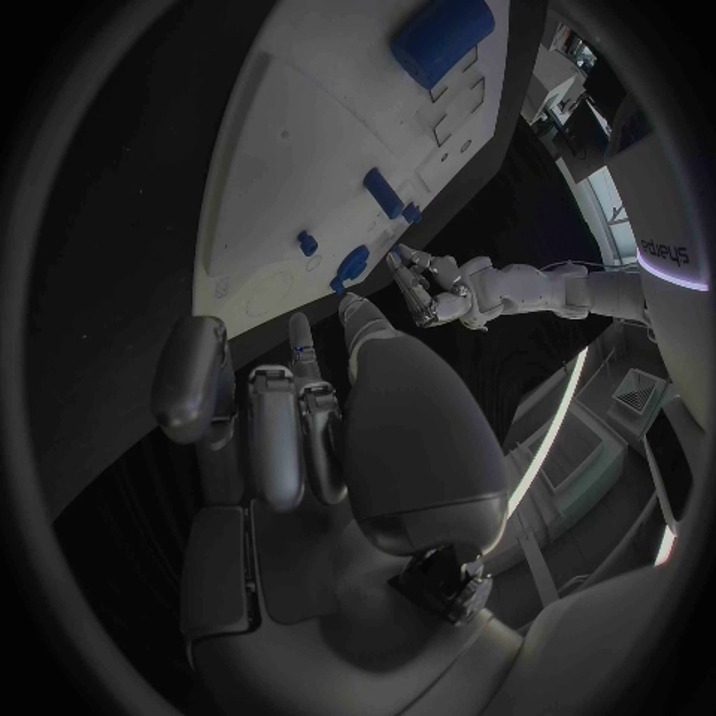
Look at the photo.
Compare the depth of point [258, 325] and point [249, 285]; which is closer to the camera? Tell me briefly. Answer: Of point [258, 325] and point [249, 285], the one in front from the camera's view is point [249, 285].
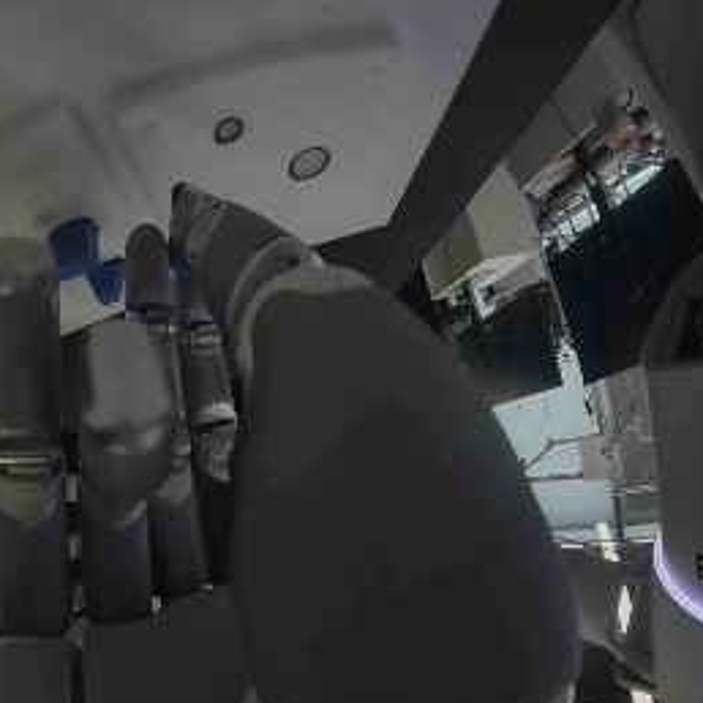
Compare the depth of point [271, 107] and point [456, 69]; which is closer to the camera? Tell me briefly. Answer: Of point [271, 107] and point [456, 69], the one in front from the camera's view is point [271, 107].
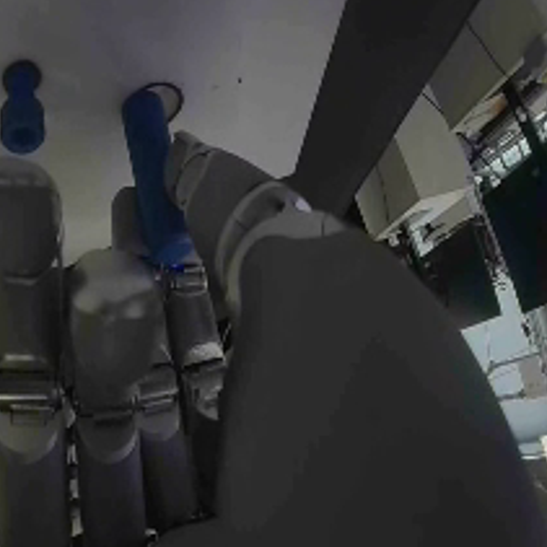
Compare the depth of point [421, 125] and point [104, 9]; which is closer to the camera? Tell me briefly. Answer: Of point [421, 125] and point [104, 9], the one in front from the camera's view is point [104, 9].
